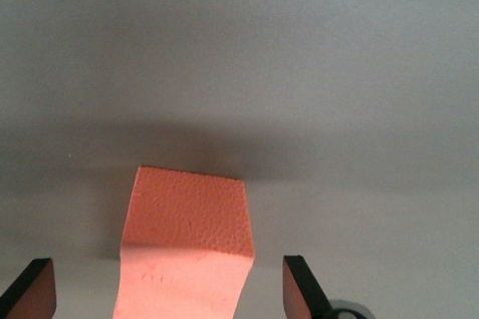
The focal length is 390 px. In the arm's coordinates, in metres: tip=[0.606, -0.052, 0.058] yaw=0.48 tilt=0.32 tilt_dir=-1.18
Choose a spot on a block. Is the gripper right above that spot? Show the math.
Block: at (187, 254)
Spot straight below the gripper: (170, 258)
Error right in the image ≈ 0.008 m
Error up in the image ≈ 0.002 m
Image right, in the arm's axes = (cos(yaw), sin(yaw)) = (cos(0.48), sin(0.48)) = (0.887, 0.462)
Image up, in the arm's axes = (-sin(yaw), cos(yaw)) = (-0.462, 0.887)
Move = error right × image right + error up × image up = 0.008 × (0.887, 0.462) + 0.002 × (-0.462, 0.887) = (0.006, 0.005) m
Goal = tip + move = (0.606, -0.052) + (0.006, 0.005) = (0.612, -0.047) m
Distance to move = √(0.006² + 0.005²) = 0.008 m
Lined up (within 0.02 m)? 0.008 < 0.02, so yes
